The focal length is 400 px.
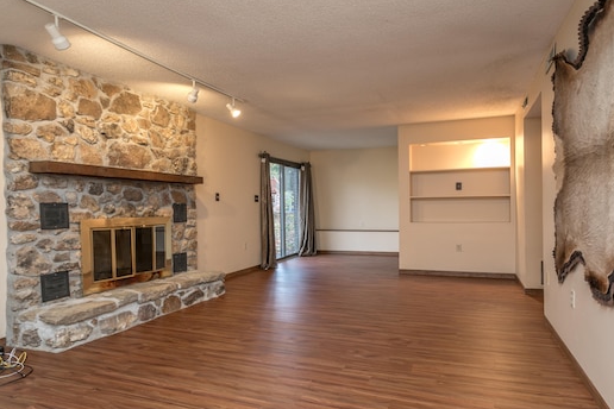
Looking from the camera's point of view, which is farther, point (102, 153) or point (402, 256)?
point (402, 256)

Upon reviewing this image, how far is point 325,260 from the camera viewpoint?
8290 mm

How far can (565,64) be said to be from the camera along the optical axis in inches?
97.2

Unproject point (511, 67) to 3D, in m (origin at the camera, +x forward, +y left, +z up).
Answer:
(3.80, -1.98, 1.33)

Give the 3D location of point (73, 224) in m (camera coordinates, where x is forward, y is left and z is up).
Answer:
(3.86, 2.22, -0.19)

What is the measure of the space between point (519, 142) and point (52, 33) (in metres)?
5.16

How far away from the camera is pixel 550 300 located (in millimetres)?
3392

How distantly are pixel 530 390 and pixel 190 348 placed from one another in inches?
96.8

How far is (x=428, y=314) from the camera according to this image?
13.3 feet

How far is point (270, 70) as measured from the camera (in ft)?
12.9

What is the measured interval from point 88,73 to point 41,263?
6.24ft

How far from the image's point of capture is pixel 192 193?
551 cm

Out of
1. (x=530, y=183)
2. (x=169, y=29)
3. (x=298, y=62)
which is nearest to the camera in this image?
(x=169, y=29)

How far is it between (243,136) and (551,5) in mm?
5049

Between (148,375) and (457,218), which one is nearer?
(148,375)

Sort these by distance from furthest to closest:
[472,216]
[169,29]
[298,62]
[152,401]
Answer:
[472,216] → [298,62] → [169,29] → [152,401]

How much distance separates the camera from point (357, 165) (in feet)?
30.4

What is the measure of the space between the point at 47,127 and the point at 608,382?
179 inches

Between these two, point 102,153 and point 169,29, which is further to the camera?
point 102,153

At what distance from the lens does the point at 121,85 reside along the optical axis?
4.45 m

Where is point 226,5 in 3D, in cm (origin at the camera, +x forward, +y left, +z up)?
(265, 52, 131)

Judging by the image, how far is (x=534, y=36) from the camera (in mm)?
3117

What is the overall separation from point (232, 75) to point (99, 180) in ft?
5.67
